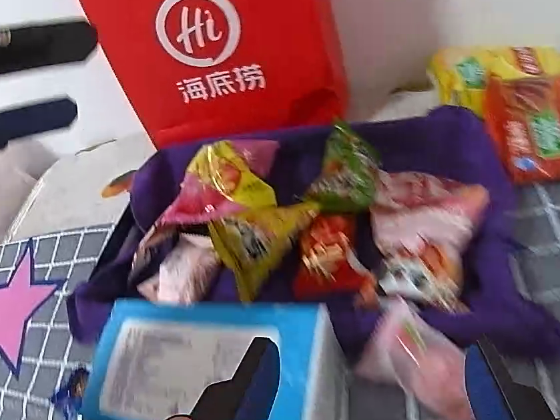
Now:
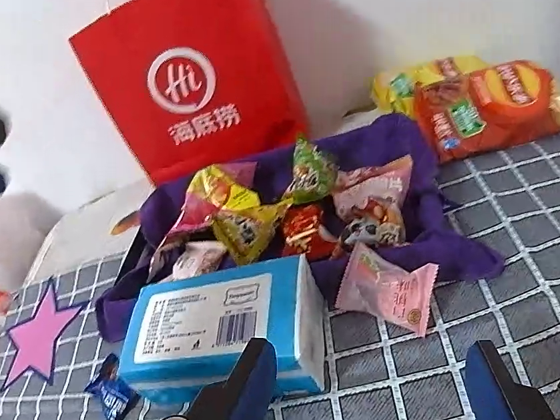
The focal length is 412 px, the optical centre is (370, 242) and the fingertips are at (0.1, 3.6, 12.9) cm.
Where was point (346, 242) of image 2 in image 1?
[381, 284]
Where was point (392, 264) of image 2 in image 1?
[440, 335]
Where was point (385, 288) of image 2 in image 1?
[425, 364]
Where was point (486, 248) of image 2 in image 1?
[551, 318]
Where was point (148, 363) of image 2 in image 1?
[114, 418]
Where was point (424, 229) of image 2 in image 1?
[484, 286]
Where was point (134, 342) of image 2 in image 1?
[101, 378]
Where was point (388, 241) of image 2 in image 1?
[441, 304]
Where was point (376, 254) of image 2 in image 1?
[421, 319]
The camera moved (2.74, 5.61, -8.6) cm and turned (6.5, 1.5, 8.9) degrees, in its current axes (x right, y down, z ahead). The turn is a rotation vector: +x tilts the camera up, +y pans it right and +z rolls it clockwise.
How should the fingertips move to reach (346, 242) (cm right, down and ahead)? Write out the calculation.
Same point in image 1: (381, 284)
Lens distortion: small
With the camera's turn undone = (381, 284) rotated by (-6.5, -1.5, -8.9) degrees = (380, 330)
Shift in y = 330 - 242 = 88 px
Pixels from centre = 330 - 242 = 88 px
Depth = (focal length * move down - pixels from centre * move ahead) / shift = (412 * 5.61 - 88 * (-8.6)) / 88 = (2311.32 - (-756.8)) / 88 = 3068.12 / 88 = 34.9 cm
Right of the camera = (x - centre x) * depth / focal length = (346 - 370) * 34.9 / 412 = -2.0 cm
Down from the camera = (y - centre y) * depth / focal length = (242 - 242) * 34.9 / 412 = 0.0 cm
From the fingertips = (right, down, depth) - fingertips = (-2.0, 0.0, 34.9) - (0.1, 3.6, 12.9) = (-2.1, -3.6, 22.0) cm
Between the fingers? no
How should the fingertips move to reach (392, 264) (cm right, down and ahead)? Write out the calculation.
Same point in image 1: (440, 335)
Lens distortion: small
With the camera's turn undone = (440, 335) rotated by (-6.5, -1.5, -8.9) degrees = (449, 373)
Shift in y = 373 - 264 = 109 px
Pixels from centre = 373 - 242 = 131 px
Depth = (focal length * move down - pixels from centre * move ahead) / shift = (412 * 5.61 - 131 * (-8.6)) / 109 = (2311.32 - (-1126.6)) / 109 = 3437.92 / 109 = 31.5 cm
Right of the camera = (x - centre x) * depth / focal length = (392 - 370) * 31.5 / 412 = 1.7 cm
Down from the camera = (y - centre y) * depth / focal length = (264 - 242) * 31.5 / 412 = 1.7 cm
From the fingertips = (right, down, depth) - fingertips = (1.7, 1.7, 31.5) - (0.1, 3.6, 12.9) = (1.6, -1.9, 18.6) cm
Between the fingers? no
